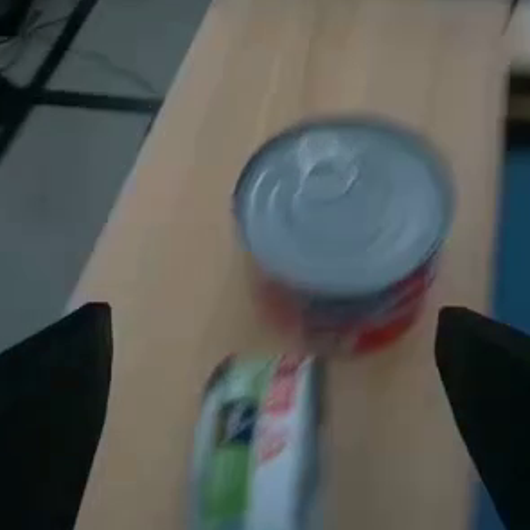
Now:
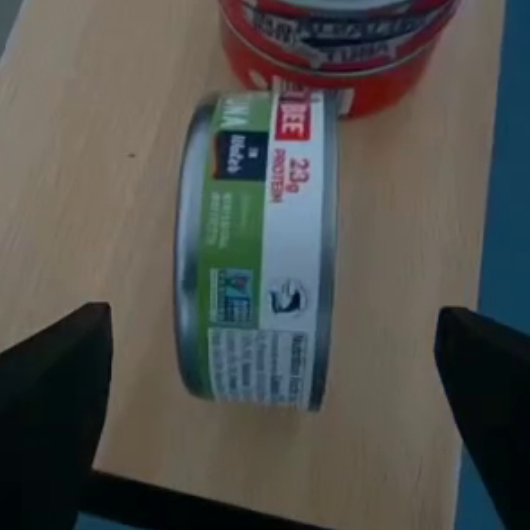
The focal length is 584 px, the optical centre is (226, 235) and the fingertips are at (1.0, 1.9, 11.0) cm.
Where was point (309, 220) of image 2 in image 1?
[283, 483]
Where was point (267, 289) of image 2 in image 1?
out of view
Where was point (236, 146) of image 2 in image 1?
[237, 413]
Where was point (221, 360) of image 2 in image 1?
out of view
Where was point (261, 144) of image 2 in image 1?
[252, 417]
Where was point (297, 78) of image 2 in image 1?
[306, 325]
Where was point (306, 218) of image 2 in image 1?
[280, 482]
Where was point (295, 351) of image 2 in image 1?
out of view
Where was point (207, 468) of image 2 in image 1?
out of view
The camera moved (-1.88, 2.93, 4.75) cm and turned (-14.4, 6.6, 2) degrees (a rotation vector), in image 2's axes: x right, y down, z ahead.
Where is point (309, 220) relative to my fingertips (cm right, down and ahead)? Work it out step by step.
Same point in image 1: (283, 483)
Lens distortion: small
Corrected for the turn = (283, 483) rotated by (14.4, -6.6, -2) degrees = (219, 322)
Parallax in y = 322 − 220 = 102 px
Pixels from centre = 322 − 235 = 87 px
Depth = (focal length × move down − pixels from centre × move ahead) / parallax = (584 × 2.93 − 87 × 4.75) / 102 = (1711.12 − 413.25) / 102 = 1297.87 / 102 = 12.7 cm
Right of the camera = (x − centre x) × depth / focal length = (309 − 226) × 12.7 / 584 = 1.8 cm
Down from the camera = (y − centre y) × depth / focal length = (220 − 235) × 12.7 / 584 = -0.3 cm
From the fingertips = (right, down, depth) − fingertips = (1.8, -0.3, 12.7) − (1.0, 1.9, 11.0) = (0.8, -2.2, 1.7) cm
Between the fingers? no
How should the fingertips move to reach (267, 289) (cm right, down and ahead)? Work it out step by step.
Same point in image 1: out of view, so can't triangulate
Depth ≈ 12.3 cm
Right of the camera = (x − centre x) × depth / focal length = (267 − 226) × 12.3 / 584 = 0.9 cm
Down from the camera = (y − centre y) × depth / focal length = (289 − 235) × 12.3 / 584 = 1.1 cm
From the fingertips = (right, down, depth) − fingertips = (0.9, 1.1, 12.3) − (1.0, 1.9, 11.0) = (-0.1, -0.8, 1.3) cm
Between the fingers? no
